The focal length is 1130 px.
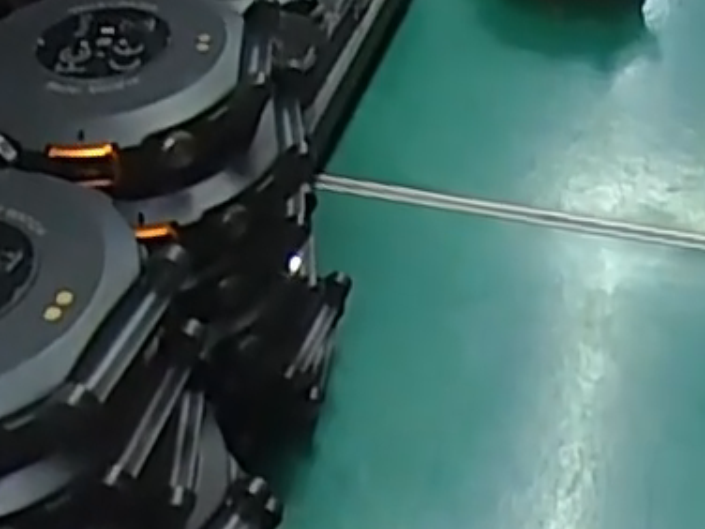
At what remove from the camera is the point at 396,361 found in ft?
0.798

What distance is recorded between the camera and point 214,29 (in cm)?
18.9

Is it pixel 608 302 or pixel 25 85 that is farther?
pixel 608 302

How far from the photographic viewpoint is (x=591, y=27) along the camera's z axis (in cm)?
32.7

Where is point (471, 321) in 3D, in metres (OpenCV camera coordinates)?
(0.026, 0.013, 0.249)

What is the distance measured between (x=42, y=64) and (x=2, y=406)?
0.221ft

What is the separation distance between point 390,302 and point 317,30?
0.232 ft

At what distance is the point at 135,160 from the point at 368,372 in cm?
8.8

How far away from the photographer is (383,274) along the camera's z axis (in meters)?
0.259

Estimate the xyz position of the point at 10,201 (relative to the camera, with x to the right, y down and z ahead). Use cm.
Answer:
(-4.7, -0.9, 15.8)

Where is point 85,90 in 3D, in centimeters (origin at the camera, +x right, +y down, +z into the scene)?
(-4.1, -2.7, 17.6)

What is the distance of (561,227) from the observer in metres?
0.266

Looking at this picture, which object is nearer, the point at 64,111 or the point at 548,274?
the point at 64,111

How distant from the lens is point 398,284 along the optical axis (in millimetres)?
257

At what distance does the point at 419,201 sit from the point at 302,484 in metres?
0.084

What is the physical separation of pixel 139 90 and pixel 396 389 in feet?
0.304

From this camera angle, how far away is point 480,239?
26.7cm

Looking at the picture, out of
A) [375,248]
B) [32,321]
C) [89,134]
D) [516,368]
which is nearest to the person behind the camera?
[32,321]

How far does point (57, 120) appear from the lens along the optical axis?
17.2 cm

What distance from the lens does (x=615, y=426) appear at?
227 mm

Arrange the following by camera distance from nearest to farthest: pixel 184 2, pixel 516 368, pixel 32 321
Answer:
pixel 32 321, pixel 184 2, pixel 516 368

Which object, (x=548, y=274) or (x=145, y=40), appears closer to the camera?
(x=145, y=40)

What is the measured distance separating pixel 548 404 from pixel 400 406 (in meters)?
0.030
